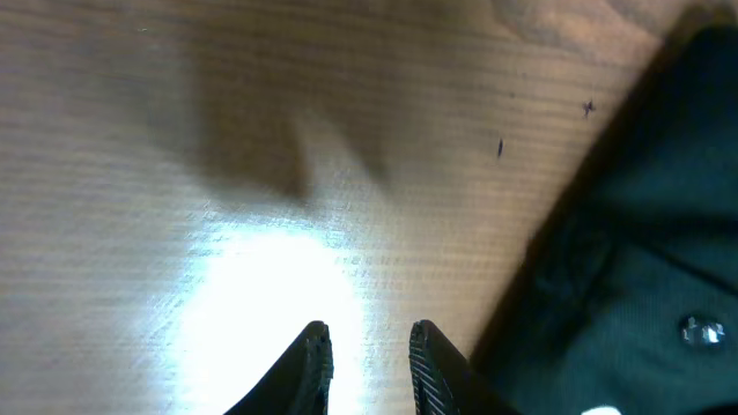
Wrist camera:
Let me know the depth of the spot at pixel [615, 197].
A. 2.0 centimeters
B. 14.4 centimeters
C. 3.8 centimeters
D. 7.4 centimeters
B
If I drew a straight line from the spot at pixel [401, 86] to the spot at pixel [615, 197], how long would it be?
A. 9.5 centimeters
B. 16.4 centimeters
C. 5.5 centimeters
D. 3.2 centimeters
A
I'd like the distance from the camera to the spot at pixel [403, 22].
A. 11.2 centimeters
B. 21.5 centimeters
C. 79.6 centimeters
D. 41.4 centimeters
A
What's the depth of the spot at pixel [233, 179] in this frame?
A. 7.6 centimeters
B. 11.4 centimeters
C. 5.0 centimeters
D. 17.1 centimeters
B
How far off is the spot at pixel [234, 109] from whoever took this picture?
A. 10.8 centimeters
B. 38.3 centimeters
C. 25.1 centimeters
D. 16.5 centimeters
A
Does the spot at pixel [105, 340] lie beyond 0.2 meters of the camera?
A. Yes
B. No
B
